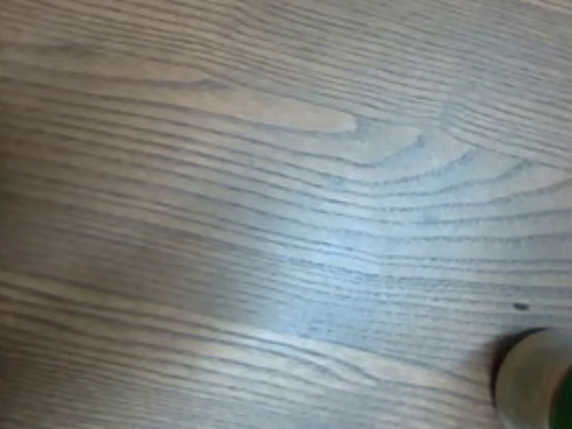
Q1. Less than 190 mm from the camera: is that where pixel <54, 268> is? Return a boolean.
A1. false

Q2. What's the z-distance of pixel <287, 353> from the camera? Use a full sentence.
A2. Relative to the camera, pixel <287, 353> sits at a depth of 359 mm.

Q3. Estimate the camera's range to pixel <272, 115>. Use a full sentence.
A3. The estimated depth of pixel <272, 115> from the camera is 362 mm.

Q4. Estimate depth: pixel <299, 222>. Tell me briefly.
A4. The z-distance from the camera to pixel <299, 222> is 362 mm.

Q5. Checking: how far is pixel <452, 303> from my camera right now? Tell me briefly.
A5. Judging by eye, pixel <452, 303> is 372 mm from the camera.

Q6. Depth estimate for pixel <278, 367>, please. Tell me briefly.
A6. Pixel <278, 367> appears at a camera distance of 358 mm.

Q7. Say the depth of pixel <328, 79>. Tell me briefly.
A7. The distance between the lens and pixel <328, 79> is 366 mm.

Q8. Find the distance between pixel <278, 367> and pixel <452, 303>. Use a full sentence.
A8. Measured point to point, pixel <278, 367> and pixel <452, 303> are 101 mm apart.

